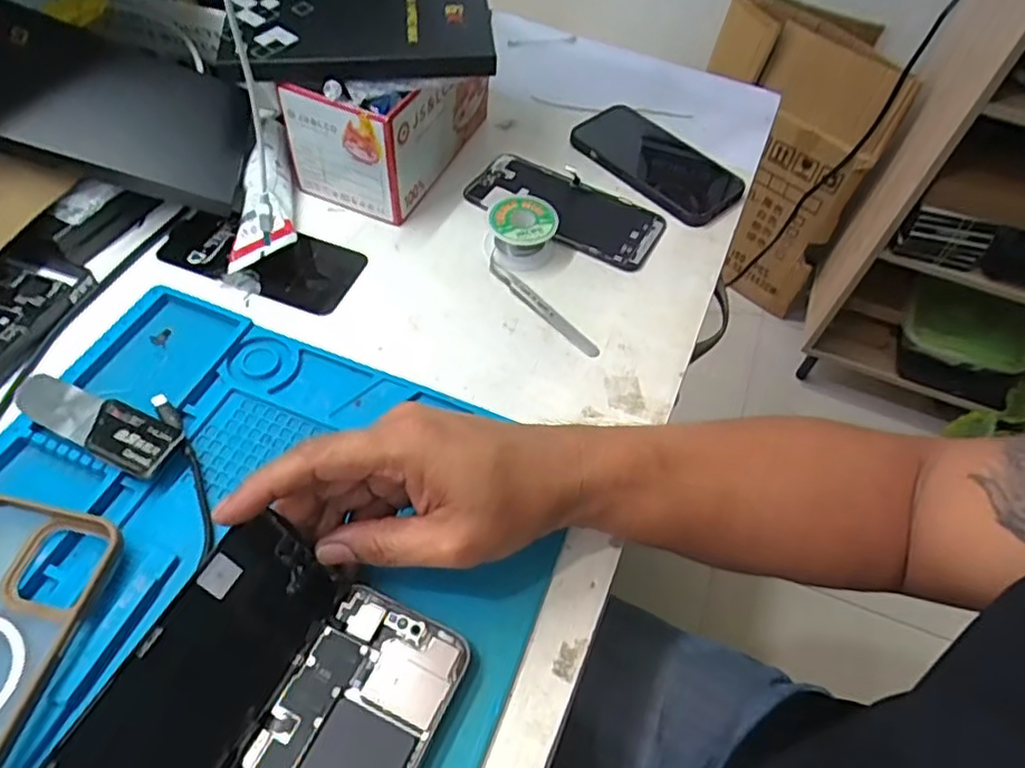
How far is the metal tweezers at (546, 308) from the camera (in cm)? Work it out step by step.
Opposite edges: (489, 255), (594, 358)
True size parallel to the image plane ~ 10.8 cm
Apparent size = sqrt((594 - 489)**2 + (358 - 255)**2) = 147 px
Focal length ~ 670 px
Distance from the camera = focal length * true size / apparent size = 670 * 10.8 / 147 = 49.2 cm
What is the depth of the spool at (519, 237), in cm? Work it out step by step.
Opposite edges: (523, 195), (523, 271)
True size parallel to the image plane ~ 5.8 cm
Apparent size = 271 - 195 = 76 px
Distance from the camera = focal length * true size / apparent size = 670 * 5.8 / 76 = 51.1 cm
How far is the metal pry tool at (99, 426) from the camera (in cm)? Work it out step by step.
Opposite edges: (20, 384), (166, 457)
True size parallel to the image plane ~ 9.6 cm
Apparent size = sqrt((166 - 20)**2 + (457 - 384)**2) = 163 px
Distance from the camera = focal length * true size / apparent size = 670 * 9.6 / 163 = 39.5 cm
